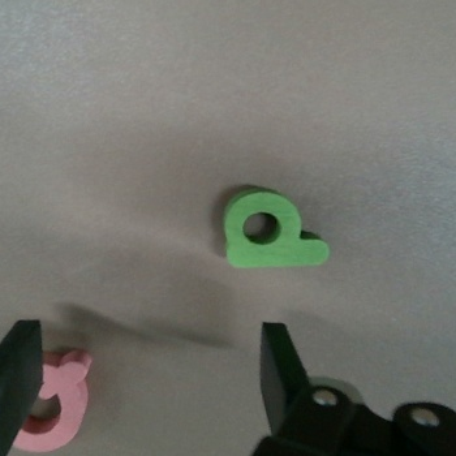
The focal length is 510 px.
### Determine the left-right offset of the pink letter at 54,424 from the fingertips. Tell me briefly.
Best guess: 33 mm to the left.

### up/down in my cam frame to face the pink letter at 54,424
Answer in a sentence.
Move down in the image.

